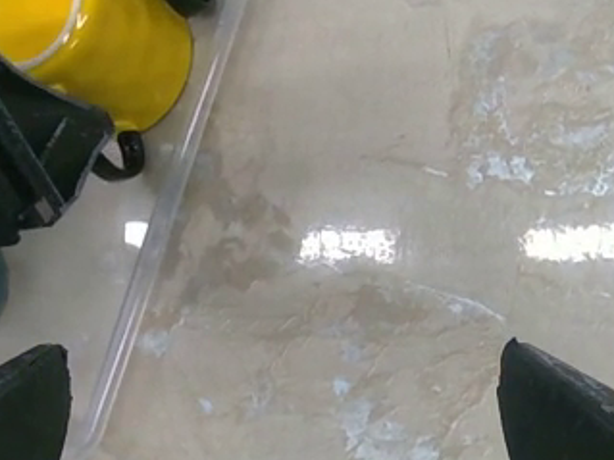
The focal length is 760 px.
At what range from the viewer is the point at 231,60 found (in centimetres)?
42.1

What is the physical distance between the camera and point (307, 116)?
396 millimetres

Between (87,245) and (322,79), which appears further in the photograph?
(87,245)

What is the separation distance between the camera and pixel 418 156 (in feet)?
1.209

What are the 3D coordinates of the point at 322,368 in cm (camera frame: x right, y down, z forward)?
(0.7, 6.8, 37.1)

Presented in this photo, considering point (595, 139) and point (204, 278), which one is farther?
point (204, 278)

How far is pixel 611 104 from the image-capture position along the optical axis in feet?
1.102

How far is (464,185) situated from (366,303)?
72 millimetres

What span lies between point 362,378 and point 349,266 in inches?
2.15

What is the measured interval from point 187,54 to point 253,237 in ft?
0.355

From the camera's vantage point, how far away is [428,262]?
35.8 cm

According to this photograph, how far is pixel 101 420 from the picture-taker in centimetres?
41.7

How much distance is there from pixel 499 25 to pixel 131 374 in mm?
263

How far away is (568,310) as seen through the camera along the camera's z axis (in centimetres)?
32.9

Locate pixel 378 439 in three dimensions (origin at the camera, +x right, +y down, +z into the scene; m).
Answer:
(0.034, 0.099, 0.354)

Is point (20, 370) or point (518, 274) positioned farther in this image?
point (518, 274)

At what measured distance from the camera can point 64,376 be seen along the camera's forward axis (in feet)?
0.472
